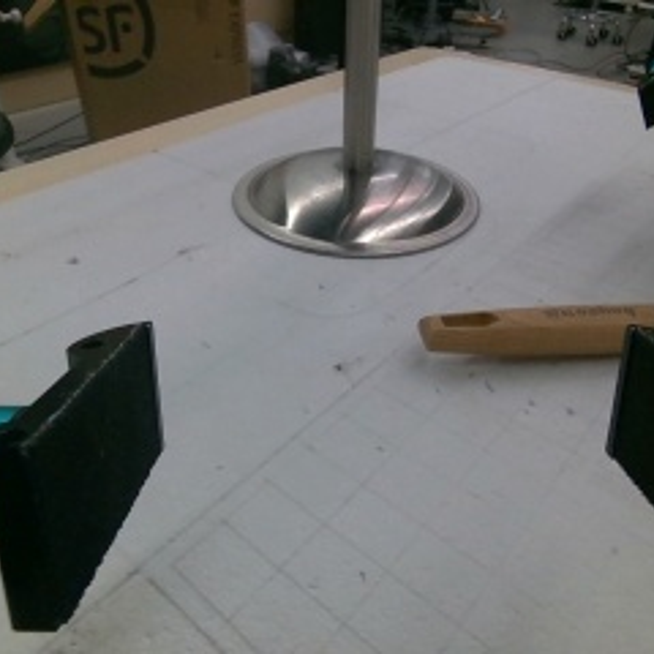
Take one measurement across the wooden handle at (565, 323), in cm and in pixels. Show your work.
True size ≈ 2.0 cm
Endpoints: (565, 306), (565, 355)
Size in pixels = 355 - 306 = 49 px
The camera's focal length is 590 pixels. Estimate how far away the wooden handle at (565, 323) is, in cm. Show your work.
Distance from the camera = focal length * true size / size in pixels = 590 * 2.0 / 49 = 24.1 cm
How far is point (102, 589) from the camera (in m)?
0.17
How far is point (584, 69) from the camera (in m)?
3.09
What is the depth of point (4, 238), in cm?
32.0
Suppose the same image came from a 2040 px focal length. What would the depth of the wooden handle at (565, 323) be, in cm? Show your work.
Distance from the camera = focal length * true size / size in pixels = 2040 * 2.0 / 49 = 83.3 cm
